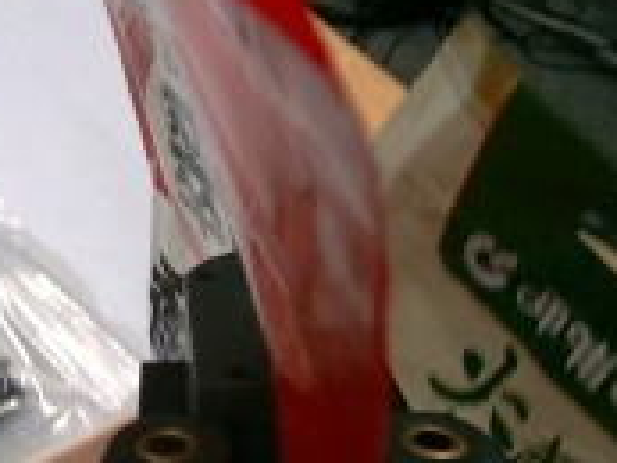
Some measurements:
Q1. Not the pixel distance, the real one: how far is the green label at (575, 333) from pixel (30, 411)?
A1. about 0.178 metres

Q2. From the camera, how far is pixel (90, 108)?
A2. about 0.377 metres

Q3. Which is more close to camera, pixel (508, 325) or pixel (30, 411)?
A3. pixel (508, 325)

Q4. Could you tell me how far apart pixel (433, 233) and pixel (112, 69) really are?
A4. about 0.273 metres

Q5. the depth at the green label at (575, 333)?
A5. about 0.151 metres

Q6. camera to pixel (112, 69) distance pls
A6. about 0.399 metres

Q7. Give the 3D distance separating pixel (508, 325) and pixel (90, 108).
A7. about 0.271 metres

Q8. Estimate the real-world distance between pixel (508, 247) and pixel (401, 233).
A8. about 0.031 metres

